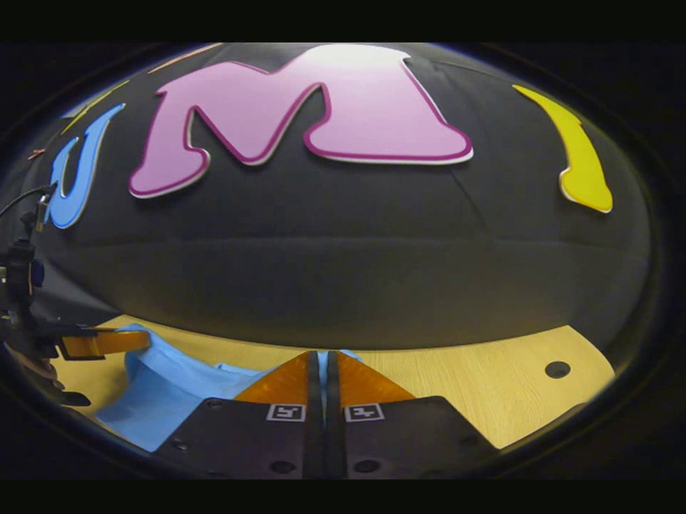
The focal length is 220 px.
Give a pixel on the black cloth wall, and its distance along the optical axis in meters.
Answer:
[326, 271], 0.244 meters

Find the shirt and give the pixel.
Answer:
(169, 385)

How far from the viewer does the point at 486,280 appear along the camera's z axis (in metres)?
0.241

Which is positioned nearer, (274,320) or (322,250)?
(322,250)

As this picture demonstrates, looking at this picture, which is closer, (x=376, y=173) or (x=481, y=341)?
(x=376, y=173)

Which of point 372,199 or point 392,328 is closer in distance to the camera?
point 372,199

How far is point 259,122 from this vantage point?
0.502ft

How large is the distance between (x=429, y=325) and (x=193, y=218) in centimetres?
36.1

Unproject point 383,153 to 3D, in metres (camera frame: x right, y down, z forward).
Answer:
(0.040, -0.110, 0.176)

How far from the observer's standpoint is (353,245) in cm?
22.7

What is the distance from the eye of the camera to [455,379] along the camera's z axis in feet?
0.792

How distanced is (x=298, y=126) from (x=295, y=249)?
0.489ft

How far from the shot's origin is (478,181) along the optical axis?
183 millimetres

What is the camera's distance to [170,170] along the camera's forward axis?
0.553 ft

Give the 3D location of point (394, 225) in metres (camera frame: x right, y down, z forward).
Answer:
(0.053, -0.037, 0.215)

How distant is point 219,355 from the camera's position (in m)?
0.322

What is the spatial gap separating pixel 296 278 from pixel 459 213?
0.206 meters

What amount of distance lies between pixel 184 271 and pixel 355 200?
10.23 inches

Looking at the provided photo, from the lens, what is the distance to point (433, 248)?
22.5 cm
